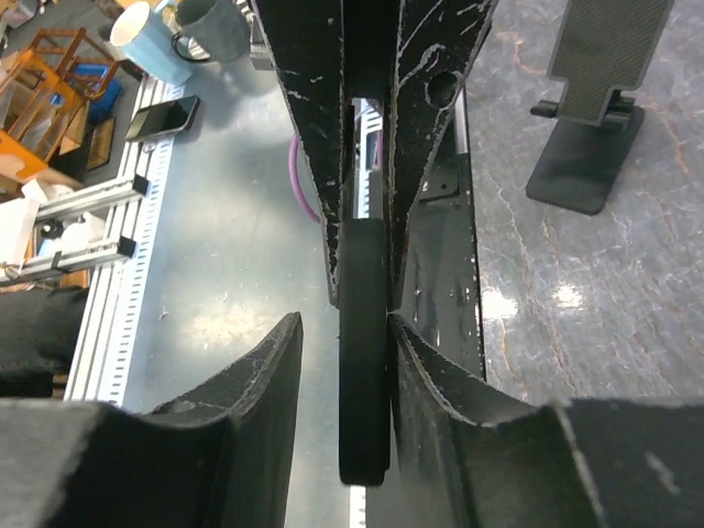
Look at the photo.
Q: Tell me the distance from the viewpoint to the point at (416, 389).
[A] 85 millimeters
[B] 30 millimeters
[C] 51 millimeters
A: [A]
Q: Camera distance of the point at (631, 179)?
[A] 242 millimeters
[B] 387 millimeters
[C] 990 millimeters
[D] 619 millimeters
A: [B]
Q: Can you tell how far the point at (535, 182) is from the camera?
[A] 419 millimeters
[B] 901 millimeters
A: [A]
Q: Depth to the point at (626, 101), please.
[A] 121 millimeters
[B] 696 millimeters
[C] 217 millimeters
[D] 388 millimeters
A: [D]
Q: So how far is the point at (558, 145) from the point at (535, 182)?
[A] 43 millimeters
[B] 21 millimeters
A: [A]
Q: If I'm looking through this camera, how far away is the point at (558, 145)?
[A] 420 millimeters
[B] 143 millimeters
[C] 245 millimeters
A: [A]
Q: What distance is the point at (325, 30) from the camera at?
[A] 91 millimeters
[B] 57 millimeters
[C] 35 millimeters
[D] 147 millimeters
A: [A]
